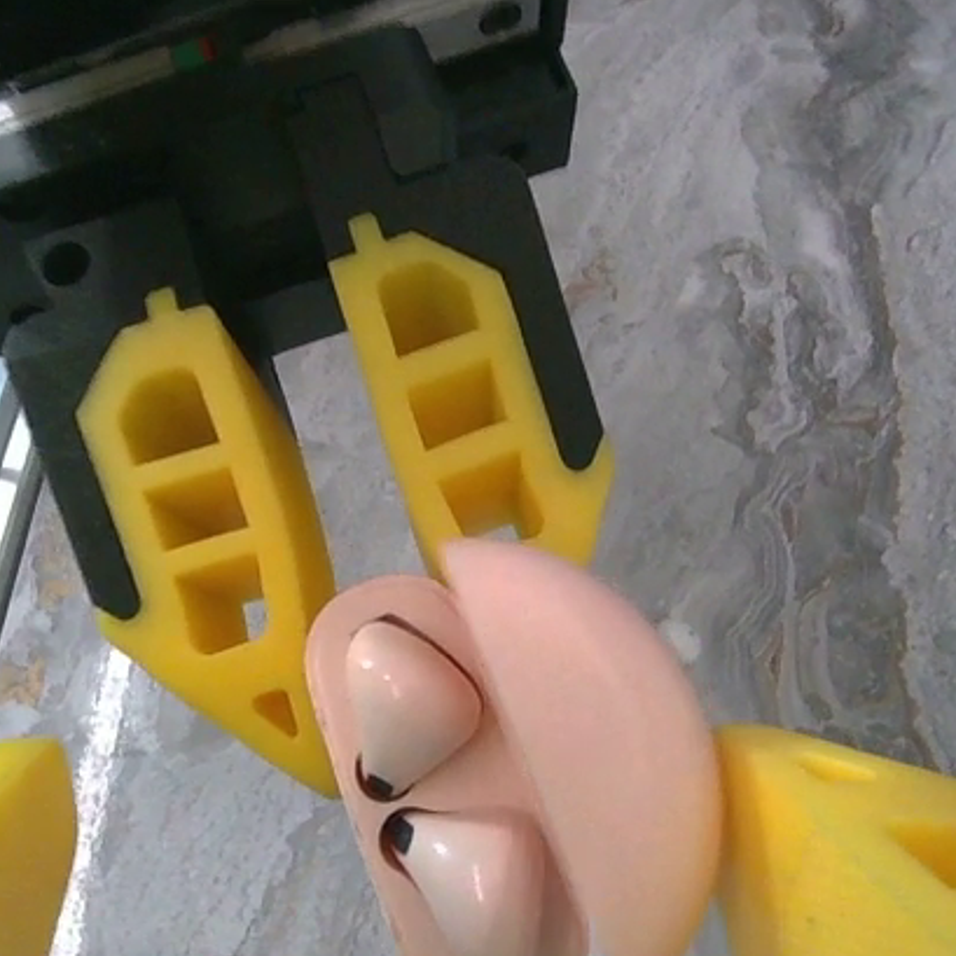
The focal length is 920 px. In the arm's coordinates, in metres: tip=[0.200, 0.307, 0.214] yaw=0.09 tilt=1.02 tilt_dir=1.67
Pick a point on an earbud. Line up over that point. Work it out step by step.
Earbud: at (414, 704)
Spot straight below the gripper: (385, 778)
Error right in the image ≈ 0.004 m
Error up in the image ≈ 0.006 m
Image right, in the arm's axes = (cos(yaw), sin(yaw)) = (cos(0.09), sin(0.09)) = (0.996, 0.090)
Image up, in the arm's axes = (-sin(yaw), cos(yaw)) = (-0.090, 0.996)
Move = error right × image right + error up × image up = 0.004 × (0.996, 0.090) + 0.006 × (-0.090, 0.996) = (0.003, 0.006) m
Target = tip + move = (0.200, 0.307) + (0.003, 0.006) = (0.203, 0.313) m
Distance to move = √(0.003² + 0.006²) = 0.007 m
Lined up to begin with (within 0.02 m)? 0.007 < 0.02, so yes
